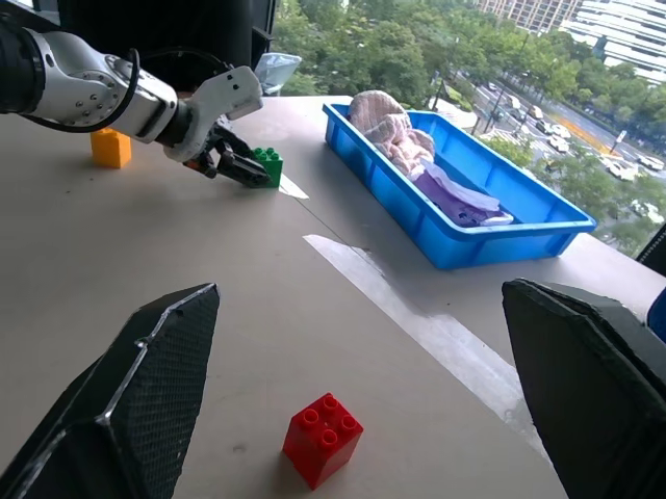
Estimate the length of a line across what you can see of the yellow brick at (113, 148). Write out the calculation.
Real span: about 4.1 cm
Opposite edges: (92, 148), (131, 148)
Span in pixels = 131 - 92 = 39 px
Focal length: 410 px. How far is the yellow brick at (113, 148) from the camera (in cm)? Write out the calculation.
Distance from the camera = focal length * real span / span in pixels = 410 * 4.1 / 39 = 43.1 cm
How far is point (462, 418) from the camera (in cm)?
28.4
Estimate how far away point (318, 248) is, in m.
0.413
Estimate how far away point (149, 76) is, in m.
0.367
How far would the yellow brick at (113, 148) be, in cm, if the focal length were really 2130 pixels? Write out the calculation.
Distance from the camera = focal length * real span / span in pixels = 2130 * 4.1 / 39 = 223.9 cm
